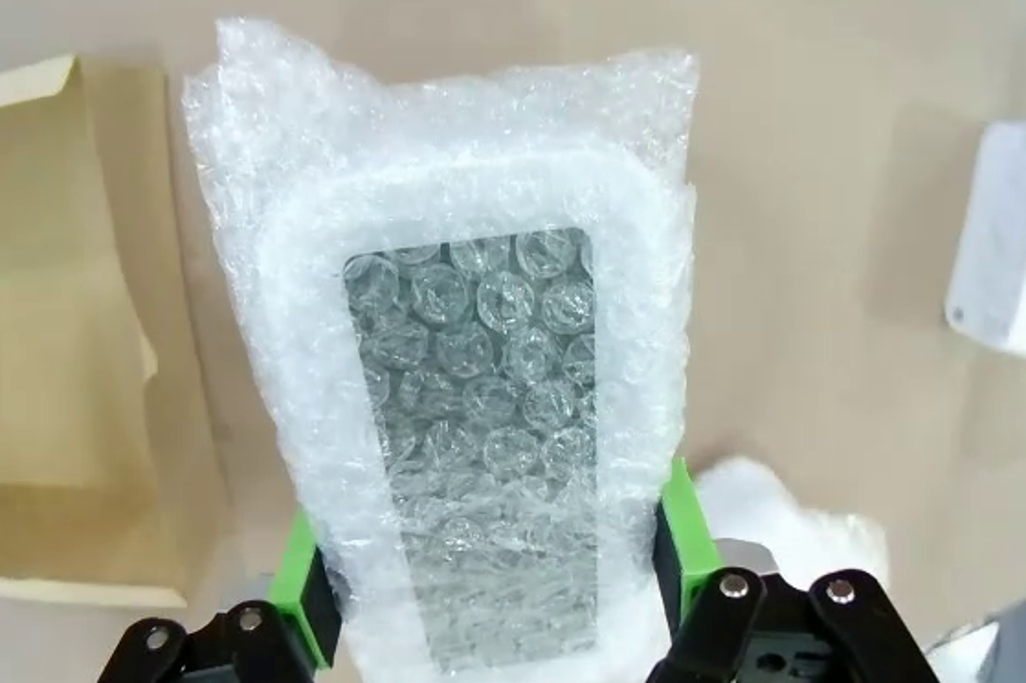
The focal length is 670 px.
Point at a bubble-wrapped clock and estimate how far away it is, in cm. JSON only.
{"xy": [457, 256], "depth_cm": 10.1}
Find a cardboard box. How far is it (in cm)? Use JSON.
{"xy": [59, 472], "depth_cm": 33.4}
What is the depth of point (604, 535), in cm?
12.6
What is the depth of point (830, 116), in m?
0.32
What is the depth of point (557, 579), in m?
0.13
